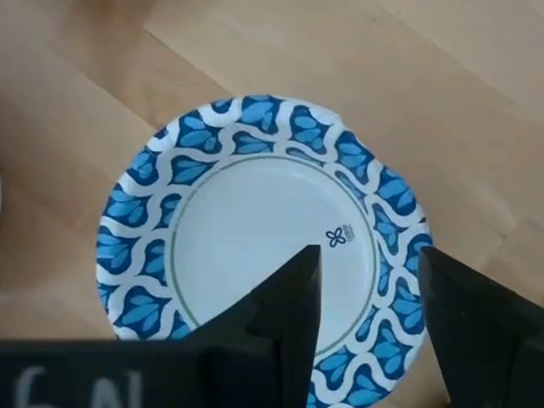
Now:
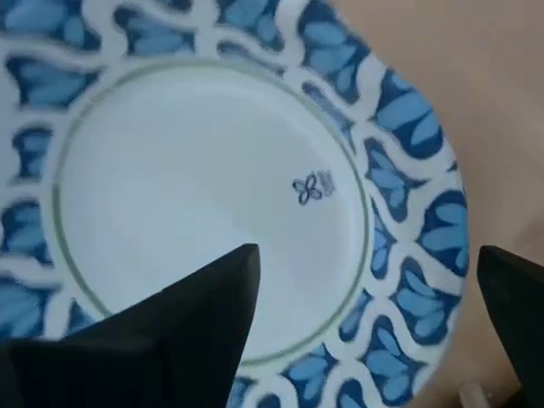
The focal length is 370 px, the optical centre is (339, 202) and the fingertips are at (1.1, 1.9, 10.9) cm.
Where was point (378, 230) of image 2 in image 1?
[382, 263]
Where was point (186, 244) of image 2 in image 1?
[254, 272]
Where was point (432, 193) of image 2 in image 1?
[410, 235]
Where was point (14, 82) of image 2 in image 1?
[171, 170]
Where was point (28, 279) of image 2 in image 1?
[153, 291]
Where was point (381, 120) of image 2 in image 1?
[380, 193]
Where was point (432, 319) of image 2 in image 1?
[415, 315]
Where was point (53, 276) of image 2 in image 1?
[166, 291]
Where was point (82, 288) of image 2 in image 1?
[182, 302]
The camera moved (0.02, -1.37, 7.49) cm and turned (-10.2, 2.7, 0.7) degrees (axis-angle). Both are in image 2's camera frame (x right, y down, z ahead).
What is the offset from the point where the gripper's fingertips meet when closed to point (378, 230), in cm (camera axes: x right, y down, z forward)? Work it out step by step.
Match in image 1: (382, 263)
Lens distortion: small
Without the rotation = (382, 263) rotated by (10.2, -2.7, -0.7) degrees = (364, 196)
Shift in y = 196 - 230 = -34 px
Pixels from centre = 196 - 202 = -6 px
Depth = (focal length × move down - pixels from centre × move ahead) / shift = (370 × (-1.37) - (-6) × 7.49) / (-34) = (-506.9 - (-44.94)) / (-34) = -461.96 / (-34) = 13.6 cm
Right of the camera = (x - centre x) × depth / focal length = (378 - 339) × 13.6 / 370 = 1.4 cm
Down from the camera = (y - centre y) × depth / focal length = (230 - 202) × 13.6 / 370 = 1.0 cm
Offset = (right, down, depth) - fingertips = (1.4, 1.0, 13.6) - (1.1, 1.9, 10.9) = (0.3, -0.9, 2.7) cm
Would the fingertips close on that exact spot? no
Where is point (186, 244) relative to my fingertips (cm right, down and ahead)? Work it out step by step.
Match in image 1: (254, 272)
Lens distortion: small
Without the rotation = (254, 272) rotated by (10.2, -2.7, -0.7) degrees = (238, 207)
Shift in x = 238 - 186 = 52 px
Pixels from centre = 238 - 339 = -101 px
Depth = (focal length × move right - pixels from centre × move ahead) / shift = (370 × 0.02 - (-101) × 7.49) / 52 = (7.4 - (-756.49)) / 52 = 763.89 / 52 = 14.7 cm
Right of the camera = (x - centre x) × depth / focal length = (186 - 339) × 14.7 / 370 = -6.1 cm
Down from the camera = (y - centre y) × depth / focal length = (244 - 202) × 14.7 / 370 = 1.7 cm
Offset = (right, down, depth) - fingertips = (-6.1, 1.7, 14.7) - (1.1, 1.9, 10.9) = (-7.2, -0.2, 3.8) cm
Would the fingertips close on that exact spot? no
